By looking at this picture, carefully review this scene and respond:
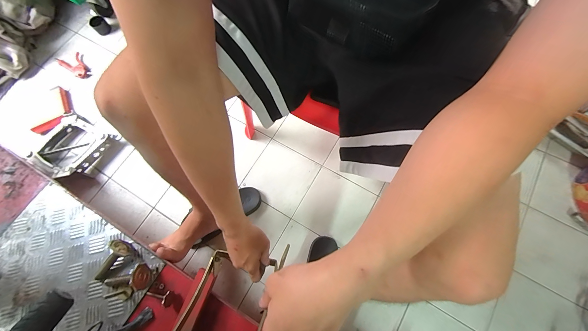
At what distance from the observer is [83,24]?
1.049m

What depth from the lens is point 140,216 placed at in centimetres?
77.3

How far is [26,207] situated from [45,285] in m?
0.198

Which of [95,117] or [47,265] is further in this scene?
[95,117]

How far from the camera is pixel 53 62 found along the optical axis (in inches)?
36.96

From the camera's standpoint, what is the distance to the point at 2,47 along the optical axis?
87.4cm

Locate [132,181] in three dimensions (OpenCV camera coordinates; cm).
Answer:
(-53.4, 5.3, 82.0)

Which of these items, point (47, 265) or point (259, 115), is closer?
point (259, 115)

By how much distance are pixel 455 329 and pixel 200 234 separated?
2.324 ft

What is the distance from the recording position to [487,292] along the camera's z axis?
239mm

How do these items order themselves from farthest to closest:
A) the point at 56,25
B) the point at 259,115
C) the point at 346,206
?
the point at 56,25, the point at 346,206, the point at 259,115

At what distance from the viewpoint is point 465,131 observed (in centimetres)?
21.7

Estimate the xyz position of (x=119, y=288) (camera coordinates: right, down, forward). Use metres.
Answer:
(-0.382, 0.269, 0.542)

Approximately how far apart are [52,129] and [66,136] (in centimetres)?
4.2

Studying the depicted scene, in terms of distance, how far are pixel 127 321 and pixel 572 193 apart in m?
1.235

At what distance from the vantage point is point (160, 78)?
8.91 inches

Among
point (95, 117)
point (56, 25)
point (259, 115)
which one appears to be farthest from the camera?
point (56, 25)

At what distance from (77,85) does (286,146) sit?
0.825 metres

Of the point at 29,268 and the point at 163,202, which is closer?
the point at 29,268

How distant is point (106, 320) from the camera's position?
527 mm

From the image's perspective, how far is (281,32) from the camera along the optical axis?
0.368 meters

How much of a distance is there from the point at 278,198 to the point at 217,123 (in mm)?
520

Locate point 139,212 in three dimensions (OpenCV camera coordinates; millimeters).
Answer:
(-484, 148, 776)
